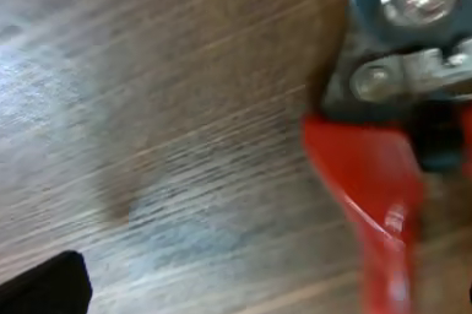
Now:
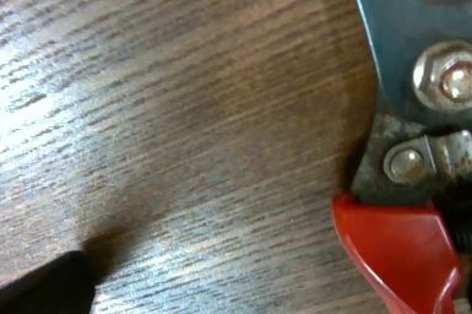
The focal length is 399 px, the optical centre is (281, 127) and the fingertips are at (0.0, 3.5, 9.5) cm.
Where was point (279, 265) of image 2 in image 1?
[260, 194]
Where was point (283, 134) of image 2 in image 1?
[258, 63]
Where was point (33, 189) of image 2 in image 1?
[15, 124]
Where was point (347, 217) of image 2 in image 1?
[316, 135]
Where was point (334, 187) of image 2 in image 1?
[306, 109]
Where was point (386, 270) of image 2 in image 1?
[353, 187]
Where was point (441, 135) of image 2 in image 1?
[409, 52]
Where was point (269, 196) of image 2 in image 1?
[247, 126]
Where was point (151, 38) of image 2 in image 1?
out of view
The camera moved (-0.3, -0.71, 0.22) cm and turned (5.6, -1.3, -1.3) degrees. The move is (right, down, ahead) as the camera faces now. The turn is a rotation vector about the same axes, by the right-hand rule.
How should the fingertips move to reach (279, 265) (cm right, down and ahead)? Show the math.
In image 1: (260, 194)
Lens distortion: small
Corrected for the turn = (260, 194) rotated by (-5.6, 1.3, 1.3) degrees = (267, 234)
Disparity in y = 234 - 265 = -31 px
Pixels from centre = 234 - 127 = 107 px
Depth = (focal length * move down - pixels from centre * move ahead) / disparity = (399 * (-0.71) - 107 * 0.22) / (-31) = (-283.29 - 23.54) / (-31) = -306.83 / (-31) = 9.9 cm
Right of the camera = (x - centre x) * depth / focal length = (279 - 281) * 9.9 / 399 = 0.0 cm
Down from the camera = (y - centre y) * depth / focal length = (265 - 127) * 9.9 / 399 = 3.4 cm
From the fingertips = (right, down, depth) - fingertips = (0.0, 3.4, 9.9) - (0.0, 3.5, 9.5) = (0.0, -0.1, 0.4) cm
Between the fingers? yes
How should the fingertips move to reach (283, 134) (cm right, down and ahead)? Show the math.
In image 1: (258, 63)
Lens distortion: small
Corrected for the turn = (258, 63) rotated by (-5.6, 1.3, 1.3) degrees = (268, 102)
Disparity in y = 102 - 134 = -32 px
Pixels from centre = 102 - 127 = -25 px
Depth = (focal length * move down - pixels from centre * move ahead) / disparity = (399 * (-0.71) - (-25) * 0.22) / (-32) = (-283.29 - (-5.5)) / (-32) = -277.79 / (-32) = 8.7 cm
Right of the camera = (x - centre x) * depth / focal length = (283 - 281) * 8.7 / 399 = 0.0 cm
Down from the camera = (y - centre y) * depth / focal length = (134 - 127) * 8.7 / 399 = 0.2 cm
From the fingertips = (right, down, depth) - fingertips = (0.0, 0.2, 8.7) - (0.0, 3.5, 9.5) = (0.0, -3.3, -0.8) cm
Between the fingers? no
